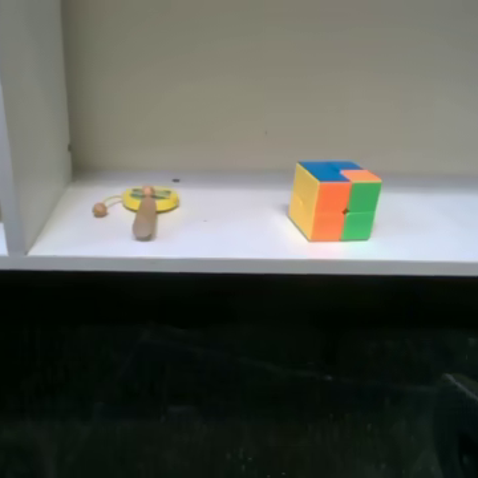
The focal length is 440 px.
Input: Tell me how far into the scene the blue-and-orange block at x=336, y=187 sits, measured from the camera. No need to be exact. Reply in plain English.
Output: The scene depth at the blue-and-orange block at x=336, y=187 is 318 mm.
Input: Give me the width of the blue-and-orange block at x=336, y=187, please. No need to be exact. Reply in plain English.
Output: To fit around the blue-and-orange block at x=336, y=187, the fingers should spread 66 mm.
